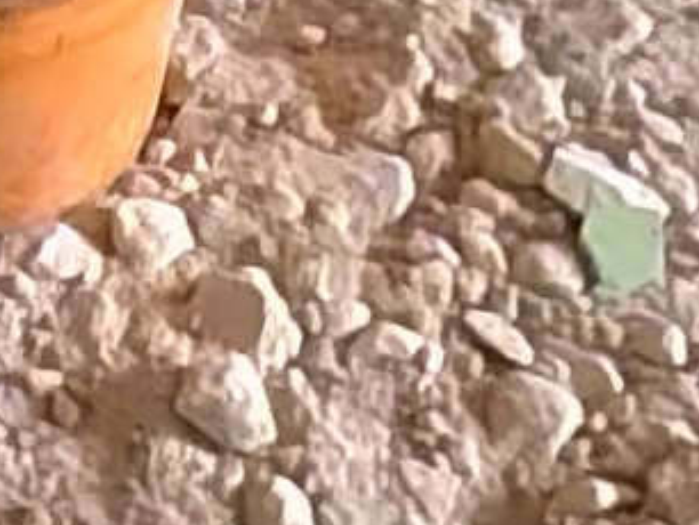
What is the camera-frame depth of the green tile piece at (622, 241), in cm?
67.0
